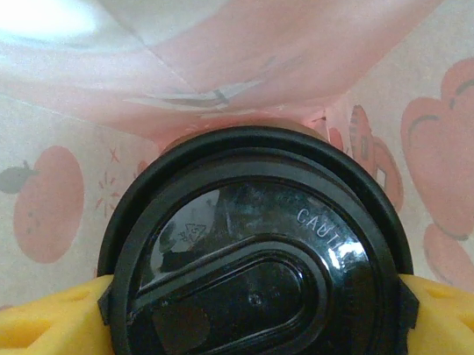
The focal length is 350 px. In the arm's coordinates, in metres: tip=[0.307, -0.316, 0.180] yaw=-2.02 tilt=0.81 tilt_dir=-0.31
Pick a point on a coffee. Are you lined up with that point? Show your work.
Coffee: pixel (252, 255)
Going straight down, the gripper lands at: (258, 295)
Gap right in the image ≈ 0.000 m
Gap up in the image ≈ 0.009 m
Image right, in the arm's axes = (cos(yaw), sin(yaw)) = (cos(-2.02), sin(-2.02)) = (-0.434, -0.901)
Image up, in the arm's axes = (-sin(yaw), cos(yaw)) = (0.901, -0.434)
Move = gap right · image right + gap up · image up = 0.000 · (-0.434, -0.901) + 0.009 · (0.901, -0.434) = (0.008, -0.004) m
New position = tip + move = (0.307, -0.316) + (0.008, -0.004) = (0.315, -0.320) m
Length of the move = √(0.008² + (-0.004)²) = 0.009 m
Lined up (within 0.02 m)? 0.009 < 0.02, so yes
